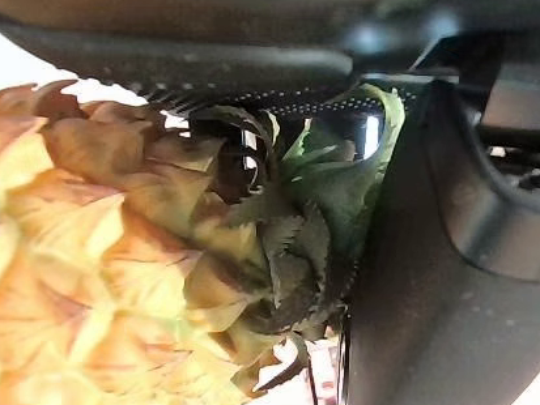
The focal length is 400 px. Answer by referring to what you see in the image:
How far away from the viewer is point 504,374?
0.06m

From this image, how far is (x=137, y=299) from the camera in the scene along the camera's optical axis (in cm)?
8.0

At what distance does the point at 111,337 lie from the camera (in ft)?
0.26

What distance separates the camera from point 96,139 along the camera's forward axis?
0.09m

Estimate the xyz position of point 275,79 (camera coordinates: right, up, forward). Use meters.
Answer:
(0.001, 0.019, 0.063)

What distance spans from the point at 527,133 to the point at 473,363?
0.04m

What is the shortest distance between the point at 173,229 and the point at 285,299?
27mm

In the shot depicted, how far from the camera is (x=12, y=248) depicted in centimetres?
7.6

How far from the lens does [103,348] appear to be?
79mm

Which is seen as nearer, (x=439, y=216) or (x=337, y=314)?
(x=439, y=216)

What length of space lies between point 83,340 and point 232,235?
34mm

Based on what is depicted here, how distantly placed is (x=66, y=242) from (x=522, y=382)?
85 millimetres

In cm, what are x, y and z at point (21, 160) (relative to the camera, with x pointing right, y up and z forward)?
(-4.6, 0.8, 8.0)

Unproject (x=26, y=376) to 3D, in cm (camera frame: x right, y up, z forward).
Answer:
(-4.5, -3.2, 7.6)

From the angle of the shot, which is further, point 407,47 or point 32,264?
point 32,264

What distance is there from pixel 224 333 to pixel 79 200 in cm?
3.9

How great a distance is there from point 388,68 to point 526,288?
0.124 ft

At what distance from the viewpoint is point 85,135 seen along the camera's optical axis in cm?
8.5

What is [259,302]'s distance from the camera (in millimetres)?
85

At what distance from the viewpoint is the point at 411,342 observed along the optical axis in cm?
6.2

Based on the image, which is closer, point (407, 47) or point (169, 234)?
point (407, 47)
